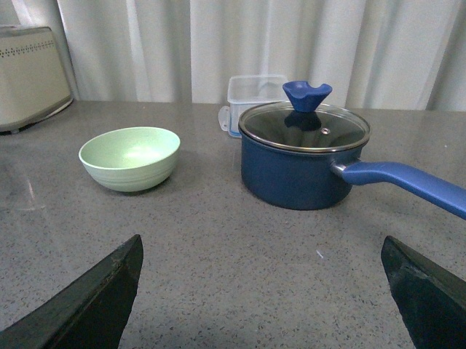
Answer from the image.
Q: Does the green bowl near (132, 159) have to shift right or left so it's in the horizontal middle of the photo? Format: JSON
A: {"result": "right"}
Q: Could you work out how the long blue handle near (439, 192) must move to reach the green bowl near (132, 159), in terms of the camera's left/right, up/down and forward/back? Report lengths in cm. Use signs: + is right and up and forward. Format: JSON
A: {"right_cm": -32.1, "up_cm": 4.0, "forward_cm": 21.6}
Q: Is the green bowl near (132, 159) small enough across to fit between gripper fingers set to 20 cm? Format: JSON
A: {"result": true}
